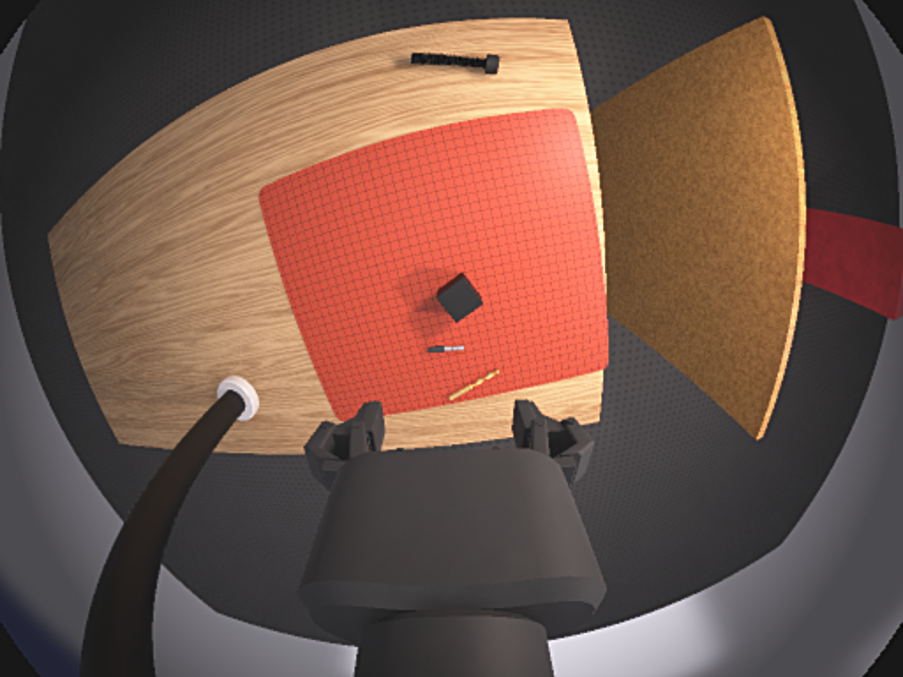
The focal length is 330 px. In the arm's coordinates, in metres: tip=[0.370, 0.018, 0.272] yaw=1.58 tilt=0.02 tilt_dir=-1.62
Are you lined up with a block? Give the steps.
Block: at (459, 297)
Where the gripper would land: (450, 289)
Error right in the image: about 0.011 m
Error up in the image: about -0.010 m
Image right, in the arm's axes = (cos(yaw), sin(yaw)) = (cos(1.58), sin(1.58)) = (-0.009, 1.000)
Image up, in the arm's axes = (-sin(yaw), cos(yaw)) = (-1.000, -0.009)
Move = error right * image right + error up * image up = 0.011 * (-0.009, 1.000) + (-0.010) * (-1.000, -0.009) = (0.010, 0.011) m
New position = tip + move = (0.370, 0.018) + (0.010, 0.011) = (0.380, 0.029) m
Length of the move = sqrt(0.010^2 + 0.011^2) = 0.015 m
Lined up (within 0.02 m)? 0.015 < 0.02, so yes
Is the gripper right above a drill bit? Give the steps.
Drill bit: at (470, 386)
Where the gripper would land: (450, 289)
Error right in the image: about 0.028 m
Error up in the image: about -0.166 m
Image right, in the arm's axes = (cos(yaw), sin(yaw)) = (cos(1.58), sin(1.58)) = (-0.009, 1.000)
Image up, in the arm's axes = (-sin(yaw), cos(yaw)) = (-1.000, -0.009)
Move = error right * image right + error up * image up = 0.028 * (-0.009, 1.000) + (-0.166) * (-1.000, -0.009) = (0.166, 0.029) m
New position = tip + move = (0.370, 0.018) + (0.166, 0.029) = (0.536, 0.047) m
Length of the move = sqrt(0.166^2 + 0.029^2) = 0.169 m
Lined up (within 0.02 m)? 0.169 >= 0.02, so no
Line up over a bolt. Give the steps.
Bolt: at (457, 62)
Where the gripper would land: (450, 289)
Error right in the image: about 0.012 m
Error up in the image: about 0.317 m
Image right, in the arm's axes = (cos(yaw), sin(yaw)) = (cos(1.58), sin(1.58)) = (-0.009, 1.000)
Image up, in the arm's axes = (-sin(yaw), cos(yaw)) = (-1.000, -0.009)
Move = error right * image right + error up * image up = 0.012 * (-0.009, 1.000) + 0.317 * (-1.000, -0.009) = (-0.317, 0.009) m
New position = tip + move = (0.370, 0.018) + (-0.317, 0.009) = (0.053, 0.027) m
Length of the move = sqrt((-0.317)^2 + 0.009^2) = 0.317 m
Lined up to begin with (within 0.02 m)? 0.317 >= 0.02, so no
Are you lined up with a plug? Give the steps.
Plug: at (443, 348)
Where the gripper would land: (450, 289)
Error right in the image: about -0.012 m
Error up in the image: about -0.098 m
Image right, in the arm's axes = (cos(yaw), sin(yaw)) = (cos(1.58), sin(1.58)) = (-0.009, 1.000)
Image up, in the arm's axes = (-sin(yaw), cos(yaw)) = (-1.000, -0.009)
Move = error right * image right + error up * image up = -0.012 * (-0.009, 1.000) + (-0.098) * (-1.000, -0.009) = (0.098, -0.011) m
New position = tip + move = (0.370, 0.018) + (0.098, -0.011) = (0.468, 0.007) m
Length of the move = sqrt(0.098^2 + (-0.011)^2) = 0.099 m
Lined up (within 0.02 m)? 0.099 >= 0.02, so no
